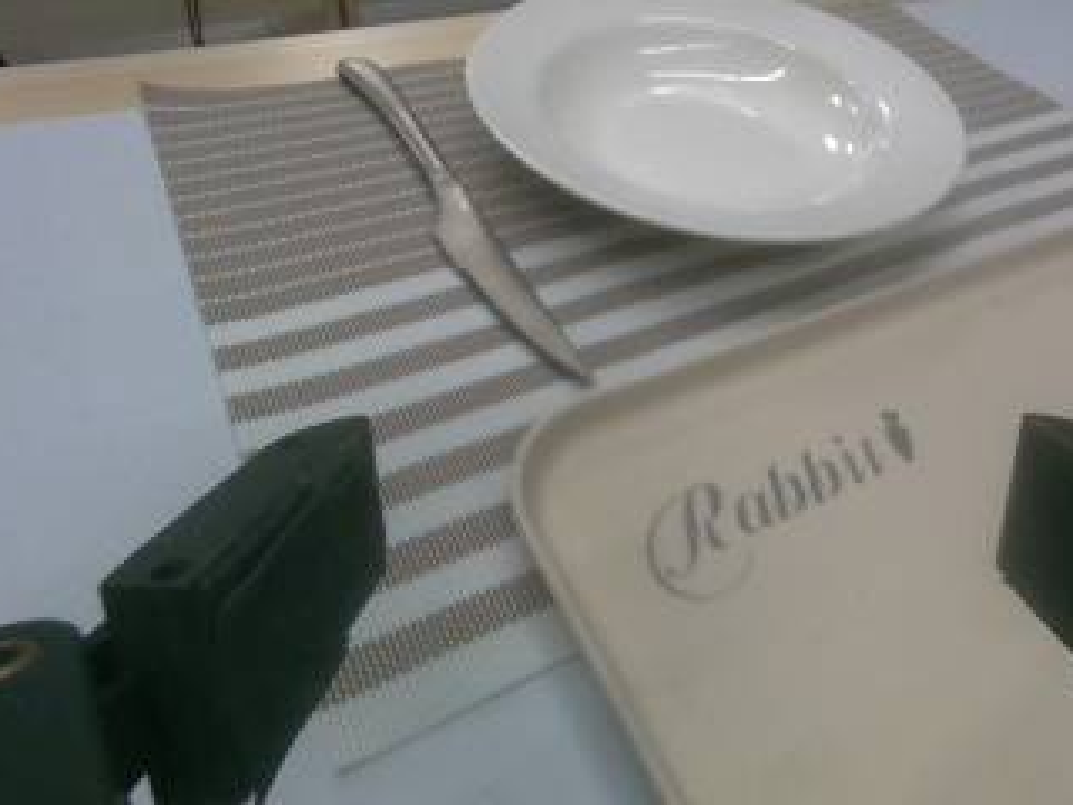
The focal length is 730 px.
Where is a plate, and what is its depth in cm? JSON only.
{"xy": [715, 109], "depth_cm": 35.1}
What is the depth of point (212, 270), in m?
0.253
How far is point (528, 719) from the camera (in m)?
0.171
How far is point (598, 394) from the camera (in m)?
0.219
